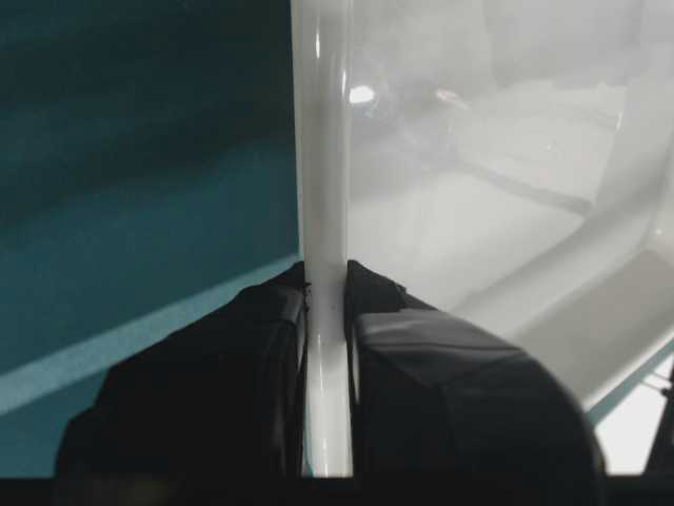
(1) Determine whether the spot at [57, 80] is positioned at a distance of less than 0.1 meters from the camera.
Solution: No.
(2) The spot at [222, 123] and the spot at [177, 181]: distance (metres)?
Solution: 0.020 meters.
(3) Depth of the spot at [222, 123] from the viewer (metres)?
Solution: 0.180 meters.
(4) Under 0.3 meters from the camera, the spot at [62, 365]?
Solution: Yes.
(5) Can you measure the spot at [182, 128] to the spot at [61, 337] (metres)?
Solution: 0.065 meters.
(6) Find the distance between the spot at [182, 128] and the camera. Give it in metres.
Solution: 0.174 meters.
